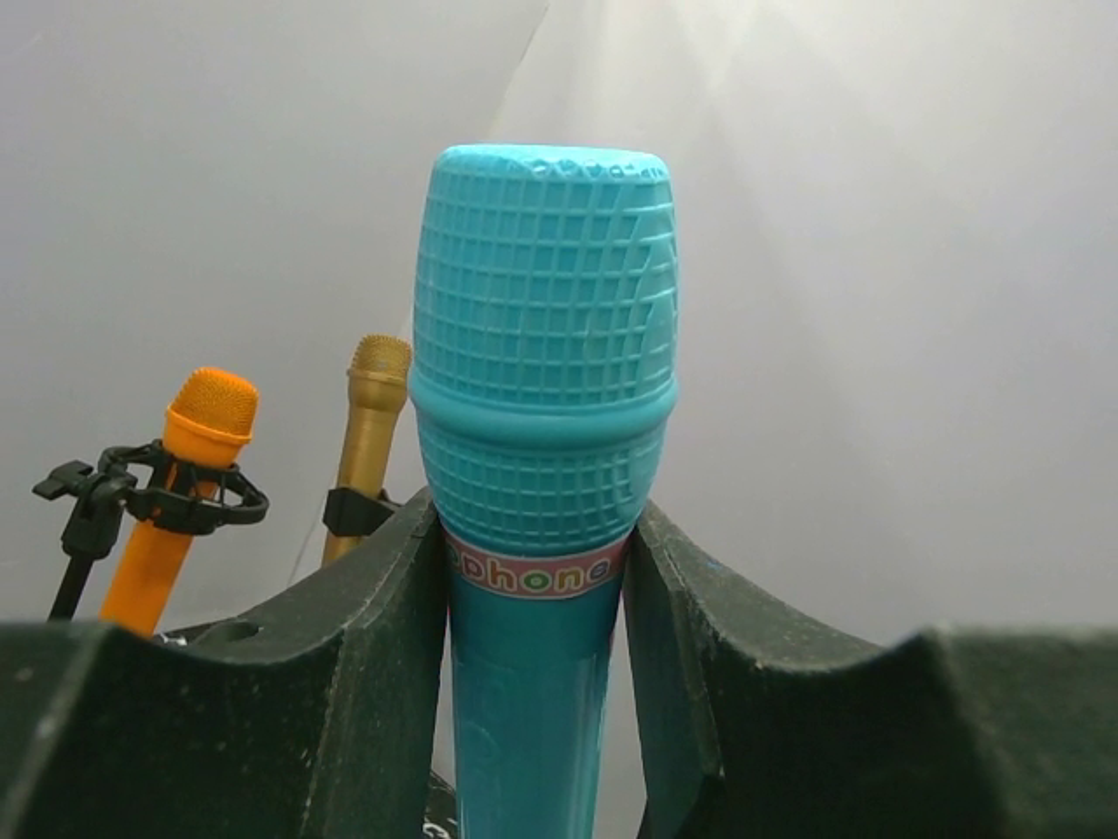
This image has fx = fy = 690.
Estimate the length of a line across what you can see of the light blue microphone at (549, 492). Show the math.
Physical size ≈ 3.6 cm
Edges: (432, 492), (648, 492)
Size in pixels = 648 - 432 = 216 px
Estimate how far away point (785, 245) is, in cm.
60.2
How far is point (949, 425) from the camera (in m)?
0.53
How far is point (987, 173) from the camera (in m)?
0.53
